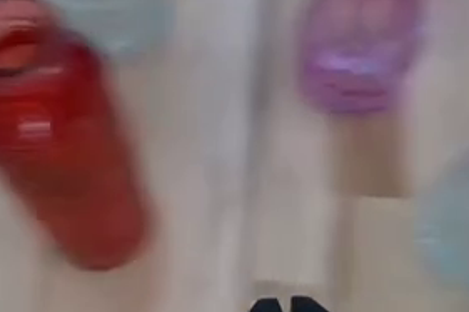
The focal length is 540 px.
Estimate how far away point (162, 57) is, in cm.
31.6
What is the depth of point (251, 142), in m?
0.294
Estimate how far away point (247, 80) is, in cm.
31.0
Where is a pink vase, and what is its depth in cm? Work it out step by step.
Location: (363, 25)
Opposite edges: (306, 10), (423, 25)
Size in pixels = √((423 − 306)² + (25 − 10)²) = 118 px
Physical size ≈ 6.1 cm
Distance from the camera = focal length × physical size ÷ size in pixels = 540 × 6.1 ÷ 118 = 27.9 cm
